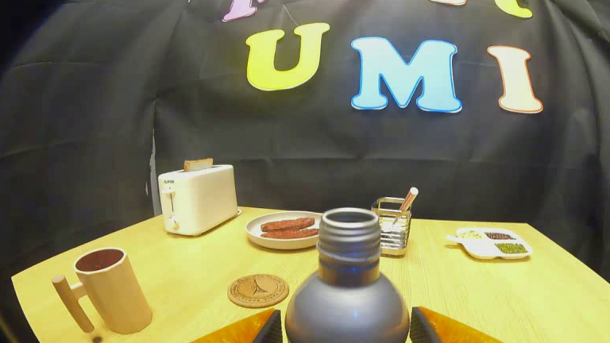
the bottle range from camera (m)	0.088
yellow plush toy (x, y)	Not found
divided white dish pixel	(491, 242)
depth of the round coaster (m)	0.330
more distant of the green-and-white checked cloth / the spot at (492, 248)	Not found
